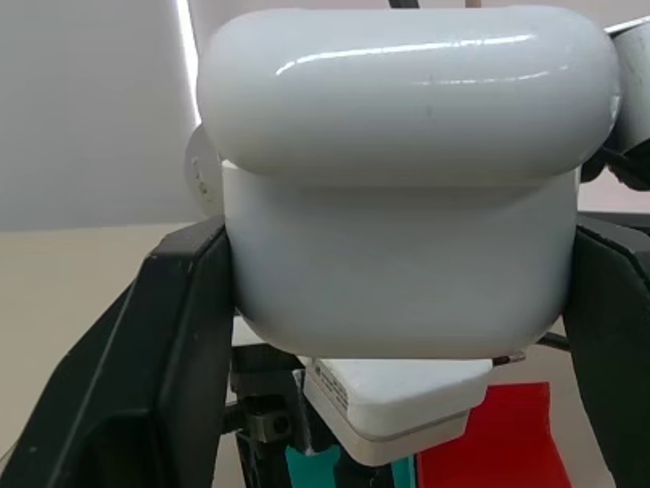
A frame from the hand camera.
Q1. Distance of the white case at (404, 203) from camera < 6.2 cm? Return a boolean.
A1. false

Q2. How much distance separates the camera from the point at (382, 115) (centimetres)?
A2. 7.3 cm

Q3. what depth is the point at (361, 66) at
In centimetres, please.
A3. 7.3 cm

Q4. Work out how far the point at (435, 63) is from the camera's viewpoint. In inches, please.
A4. 2.9 in

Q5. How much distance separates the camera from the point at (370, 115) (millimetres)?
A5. 73 mm

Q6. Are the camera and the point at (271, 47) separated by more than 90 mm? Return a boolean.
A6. false

